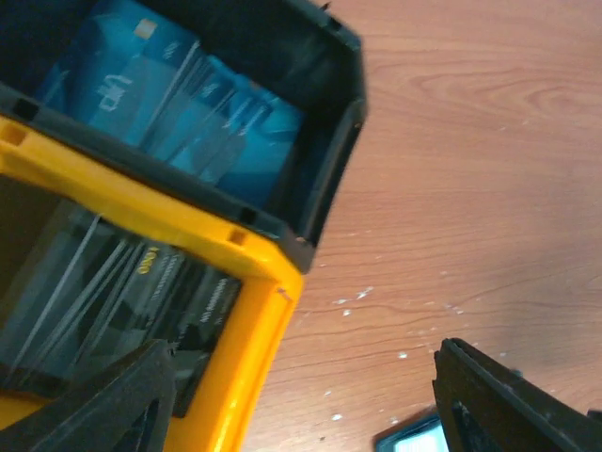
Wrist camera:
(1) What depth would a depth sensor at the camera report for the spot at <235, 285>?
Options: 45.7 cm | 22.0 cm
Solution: 22.0 cm
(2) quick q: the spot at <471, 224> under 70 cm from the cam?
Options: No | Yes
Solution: Yes
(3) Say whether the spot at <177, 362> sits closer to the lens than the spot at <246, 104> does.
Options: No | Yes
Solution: Yes
